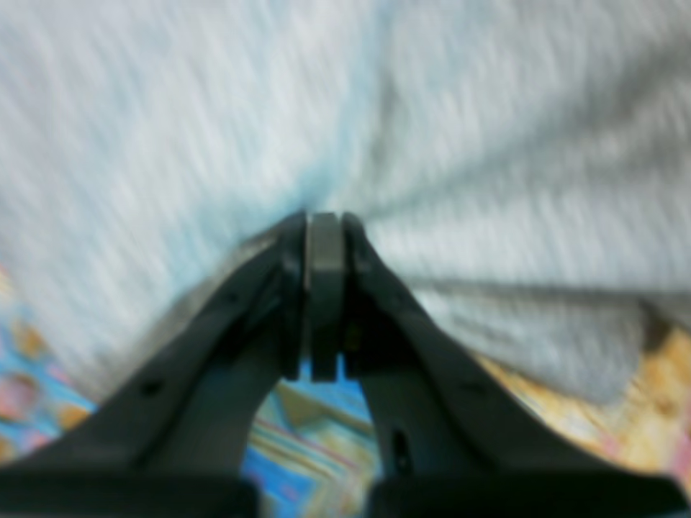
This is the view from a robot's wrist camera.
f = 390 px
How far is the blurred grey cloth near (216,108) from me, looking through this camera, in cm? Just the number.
12.4
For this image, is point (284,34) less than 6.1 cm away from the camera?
no
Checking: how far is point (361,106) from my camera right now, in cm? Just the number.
12.7
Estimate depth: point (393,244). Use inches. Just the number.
5.0
